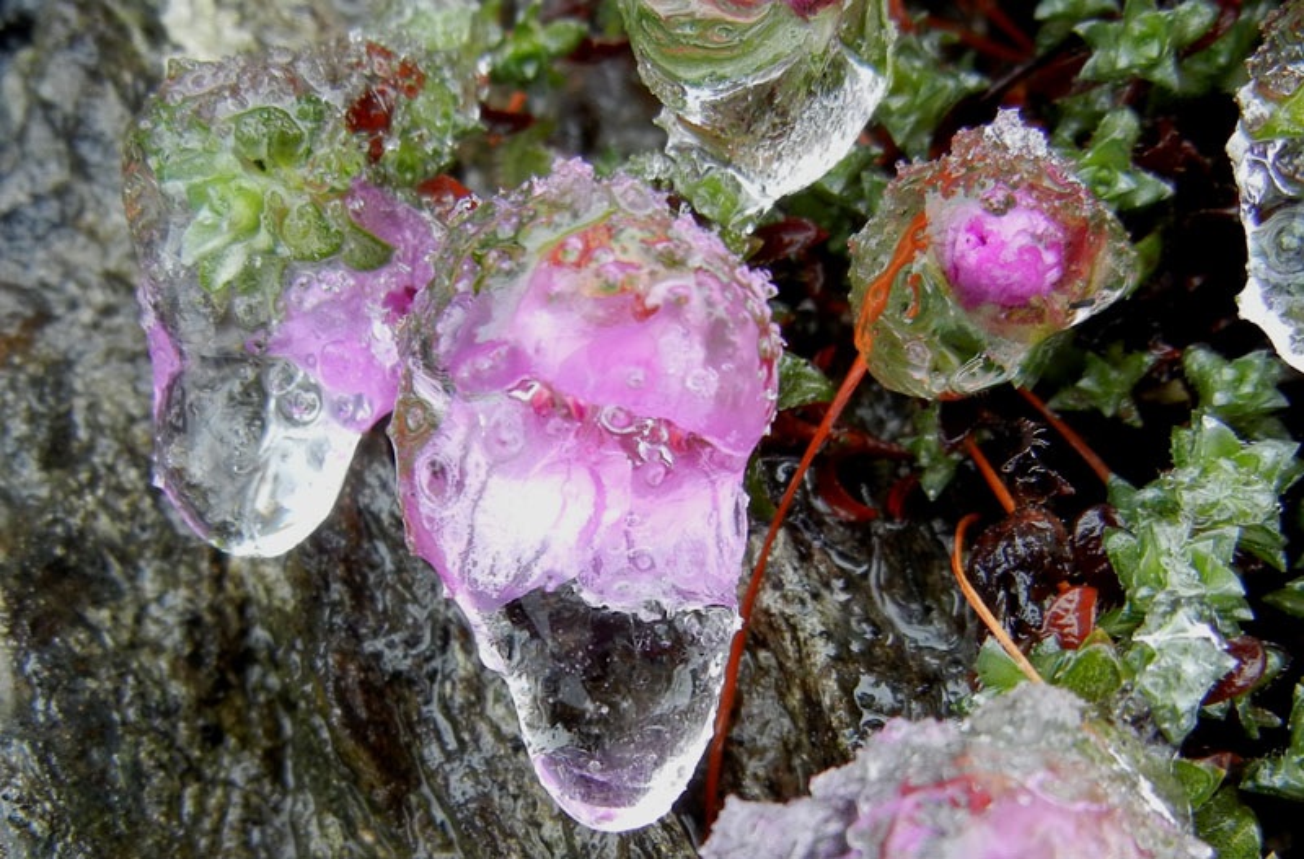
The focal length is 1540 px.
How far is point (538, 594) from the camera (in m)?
0.065
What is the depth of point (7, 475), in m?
0.080
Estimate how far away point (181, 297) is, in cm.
7.2
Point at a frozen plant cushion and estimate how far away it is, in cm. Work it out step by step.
Pixel: (587, 470)
Edge pixels: (568, 162), (616, 827)
Size in pixels = √((616 − 568)² + (827 − 162)²) = 667 px
Actual size ≈ 2.7 cm
Depth = focal length × actual size / size in pixels = 1540 × 2.7 / 667 = 6.2 cm
